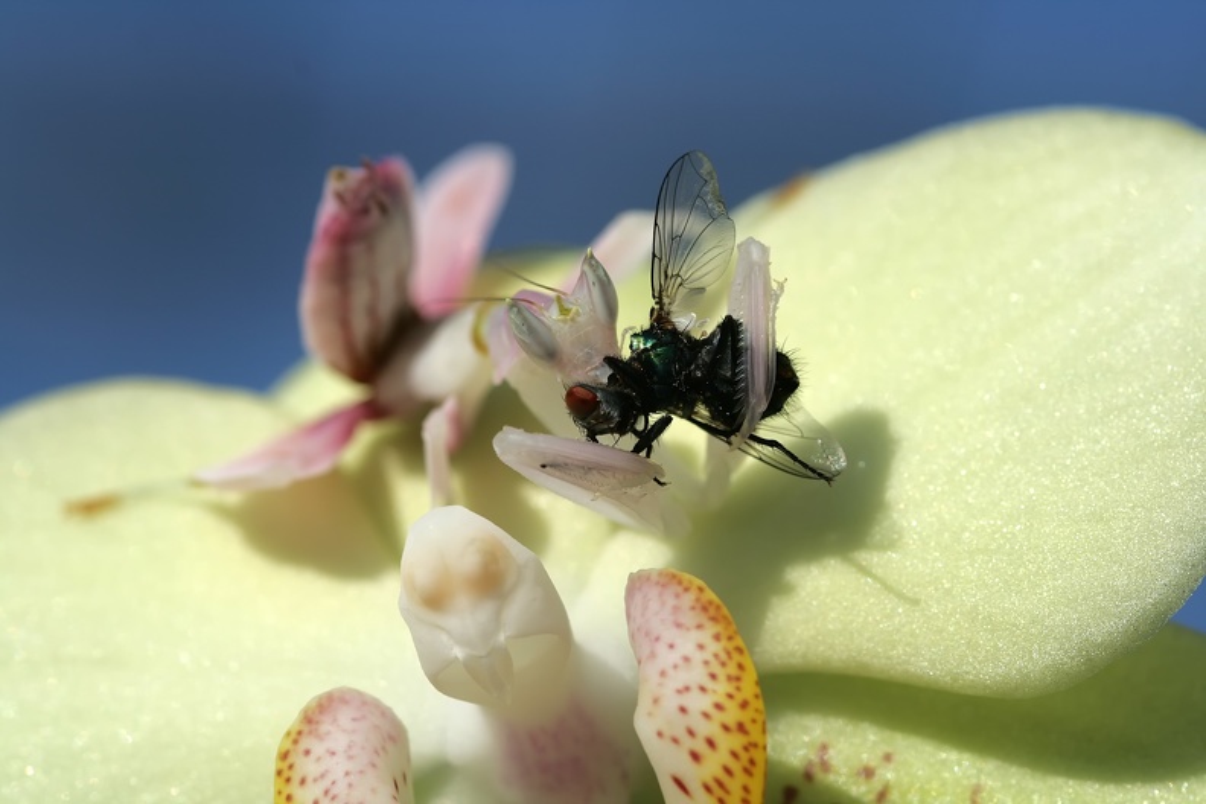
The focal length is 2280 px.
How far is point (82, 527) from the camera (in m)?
0.105
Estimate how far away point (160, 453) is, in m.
0.111
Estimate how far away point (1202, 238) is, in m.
0.094
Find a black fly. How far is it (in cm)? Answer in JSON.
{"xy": [705, 361], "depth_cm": 8.5}
